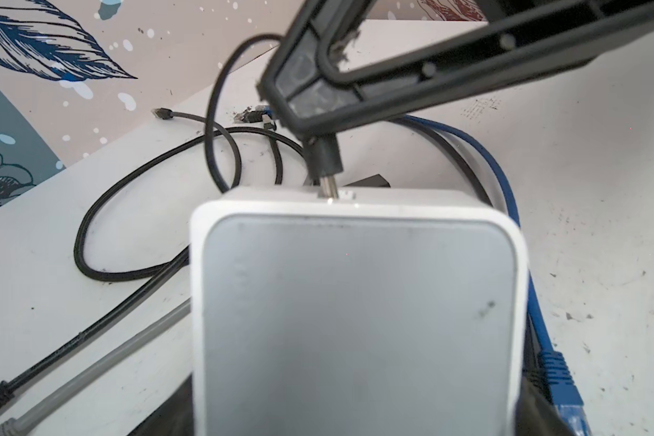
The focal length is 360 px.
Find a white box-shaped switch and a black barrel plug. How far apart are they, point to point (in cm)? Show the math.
White box-shaped switch: pixel (355, 327), depth: about 7.1 cm
Black barrel plug: pixel (325, 154), depth: about 8.0 cm
Difference in the image plane: about 3.3 cm
Depth difference = 8.0 - 7.1 = 0.9 cm
Total distance = sqrt(difference in the image plane^2 + depth difference^2) = sqrt(3.3^2 + 0.9^2) = 3.4 cm
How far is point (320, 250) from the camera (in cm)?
7.1
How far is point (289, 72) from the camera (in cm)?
7.5
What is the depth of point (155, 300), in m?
0.258
